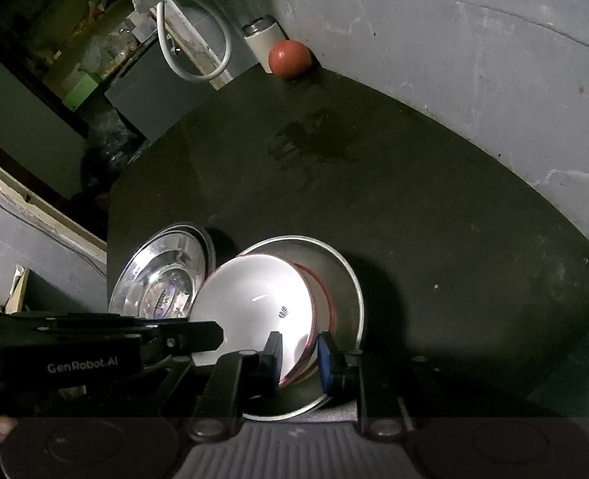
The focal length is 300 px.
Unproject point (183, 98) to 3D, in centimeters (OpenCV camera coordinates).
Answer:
(-45.4, -58.7, 109.8)

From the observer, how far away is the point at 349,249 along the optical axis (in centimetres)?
25.4

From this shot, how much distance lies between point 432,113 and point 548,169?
0.15 m

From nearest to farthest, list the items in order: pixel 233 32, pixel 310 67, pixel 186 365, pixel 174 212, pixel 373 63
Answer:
pixel 186 365 → pixel 373 63 → pixel 174 212 → pixel 310 67 → pixel 233 32

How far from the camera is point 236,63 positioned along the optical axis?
77.6 cm

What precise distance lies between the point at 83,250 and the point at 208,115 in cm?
76.4

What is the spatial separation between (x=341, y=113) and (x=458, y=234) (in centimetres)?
22.1

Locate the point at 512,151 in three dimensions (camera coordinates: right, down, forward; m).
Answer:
(0.188, -0.080, 0.206)

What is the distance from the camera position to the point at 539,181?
0.19 m

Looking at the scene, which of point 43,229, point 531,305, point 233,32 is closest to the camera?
point 531,305

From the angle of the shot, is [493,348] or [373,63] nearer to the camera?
[493,348]

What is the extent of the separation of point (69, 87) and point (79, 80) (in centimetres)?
9.1

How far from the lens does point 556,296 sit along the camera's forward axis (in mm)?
153

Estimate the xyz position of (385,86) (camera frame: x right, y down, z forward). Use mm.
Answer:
(113, -194, 338)

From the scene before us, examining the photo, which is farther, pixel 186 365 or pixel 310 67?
pixel 310 67

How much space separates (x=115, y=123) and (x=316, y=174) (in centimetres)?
178.8

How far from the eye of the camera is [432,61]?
0.738ft

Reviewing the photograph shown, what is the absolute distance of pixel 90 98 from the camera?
1497 mm

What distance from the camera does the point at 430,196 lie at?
24.3cm

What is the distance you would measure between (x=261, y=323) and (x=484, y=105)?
0.25 meters

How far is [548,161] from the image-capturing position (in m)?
0.17

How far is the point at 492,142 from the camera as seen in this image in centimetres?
22.7

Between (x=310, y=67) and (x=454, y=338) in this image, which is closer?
(x=454, y=338)
